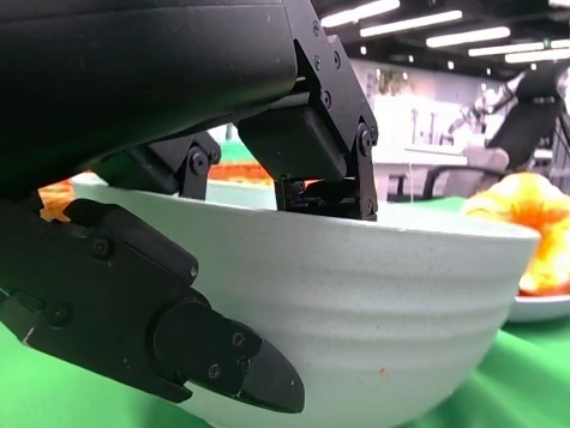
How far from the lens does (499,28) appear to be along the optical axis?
18.380 ft

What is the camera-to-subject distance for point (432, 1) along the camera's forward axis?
18.339 ft

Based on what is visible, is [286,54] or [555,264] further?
[555,264]

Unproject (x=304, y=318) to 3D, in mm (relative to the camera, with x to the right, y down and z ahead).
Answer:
(5, 25, 111)

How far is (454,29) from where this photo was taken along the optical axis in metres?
5.738

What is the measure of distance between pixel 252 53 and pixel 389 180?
1362mm

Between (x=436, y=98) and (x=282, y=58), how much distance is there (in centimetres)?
641.6

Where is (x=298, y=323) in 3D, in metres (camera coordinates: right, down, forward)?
(0.003, 0.026, 0.111)

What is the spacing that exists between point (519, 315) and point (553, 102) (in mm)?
2044

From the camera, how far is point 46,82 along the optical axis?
0.055 metres

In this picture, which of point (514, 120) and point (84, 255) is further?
point (514, 120)

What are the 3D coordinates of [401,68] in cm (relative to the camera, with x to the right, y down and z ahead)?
(148.7, -185.1, 599.7)

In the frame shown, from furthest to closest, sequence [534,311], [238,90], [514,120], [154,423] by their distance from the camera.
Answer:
[514,120] → [534,311] → [154,423] → [238,90]

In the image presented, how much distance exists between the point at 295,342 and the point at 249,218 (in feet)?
0.105

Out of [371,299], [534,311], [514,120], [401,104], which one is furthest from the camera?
[401,104]

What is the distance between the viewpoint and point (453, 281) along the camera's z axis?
0.114 meters

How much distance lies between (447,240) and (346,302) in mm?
28

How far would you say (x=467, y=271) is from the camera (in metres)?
0.115

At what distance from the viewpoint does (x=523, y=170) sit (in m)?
2.074

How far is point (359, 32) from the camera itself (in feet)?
19.586

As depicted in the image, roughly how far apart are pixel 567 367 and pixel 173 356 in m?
0.261

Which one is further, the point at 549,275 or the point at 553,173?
the point at 553,173

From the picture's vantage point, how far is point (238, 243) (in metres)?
0.109
